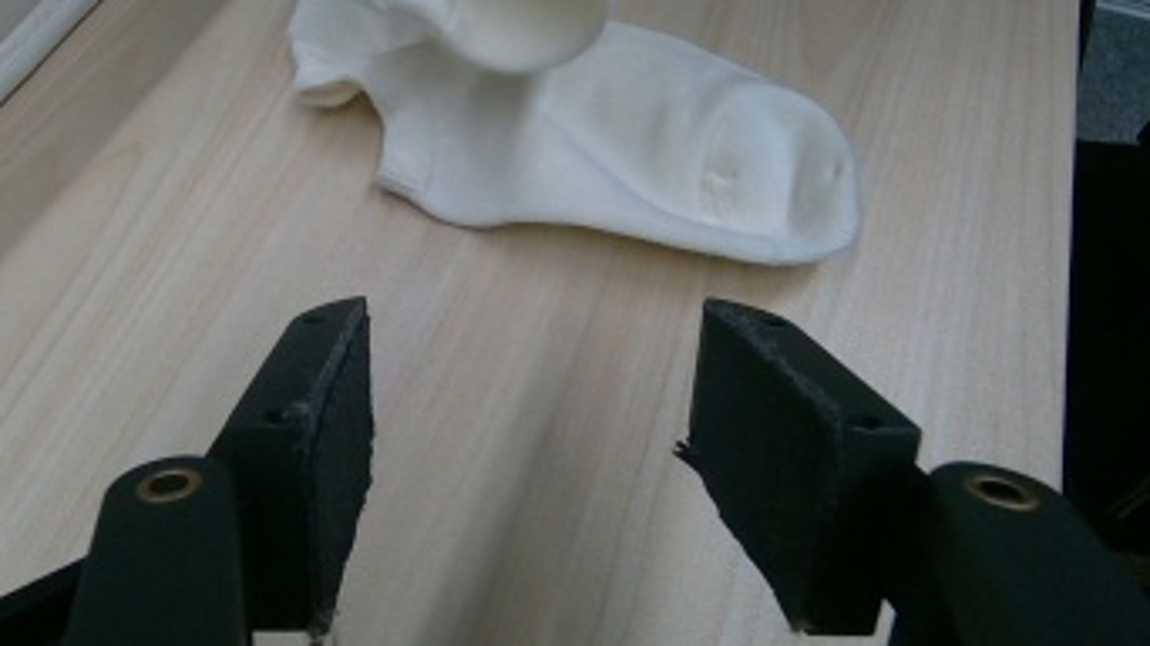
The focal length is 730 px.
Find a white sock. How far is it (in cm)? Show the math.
Position in the image: (650, 146)
Opposite edges: (294, 47), (856, 222)
Apparent size = sqrt((856 - 294)^2 + (222 - 47)^2) = 589 px
True size: about 15.4 cm
Depth = focal length * true size / apparent size = 730 * 15.4 / 589 = 19.1 cm
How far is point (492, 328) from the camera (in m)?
0.174
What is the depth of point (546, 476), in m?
0.158
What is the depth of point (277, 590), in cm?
7.1
